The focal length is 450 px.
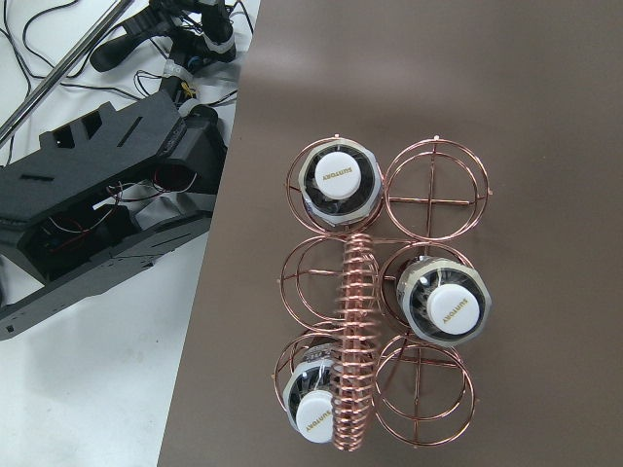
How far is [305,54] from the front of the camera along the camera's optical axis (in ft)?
1.712

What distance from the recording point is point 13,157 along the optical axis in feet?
2.328

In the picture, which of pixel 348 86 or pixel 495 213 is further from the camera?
pixel 348 86

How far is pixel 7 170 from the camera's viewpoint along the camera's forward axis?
54.6cm

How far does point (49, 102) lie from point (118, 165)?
1.019 ft

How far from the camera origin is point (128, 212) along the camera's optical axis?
0.660 meters

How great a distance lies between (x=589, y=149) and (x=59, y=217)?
61.6cm

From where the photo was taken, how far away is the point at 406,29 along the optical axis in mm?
500

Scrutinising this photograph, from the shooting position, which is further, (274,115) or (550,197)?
(274,115)

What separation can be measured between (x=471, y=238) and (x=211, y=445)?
1.264ft

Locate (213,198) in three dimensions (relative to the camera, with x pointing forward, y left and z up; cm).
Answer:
(65.3, 14.2, 5.4)

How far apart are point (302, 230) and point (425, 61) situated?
230 mm

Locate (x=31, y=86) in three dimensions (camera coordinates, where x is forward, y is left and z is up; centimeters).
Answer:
(72.1, 44.8, 24.0)

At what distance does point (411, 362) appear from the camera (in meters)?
0.495

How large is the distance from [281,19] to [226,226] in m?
0.250

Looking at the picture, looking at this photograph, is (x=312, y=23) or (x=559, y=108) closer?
(x=559, y=108)

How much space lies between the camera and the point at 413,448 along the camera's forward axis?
49.4 cm

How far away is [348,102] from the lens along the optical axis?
512mm

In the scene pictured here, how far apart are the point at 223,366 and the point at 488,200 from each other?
0.354 meters

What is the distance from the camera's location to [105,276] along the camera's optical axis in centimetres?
59.2

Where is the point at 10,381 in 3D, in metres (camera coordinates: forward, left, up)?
(0.720, 0.482, -0.233)
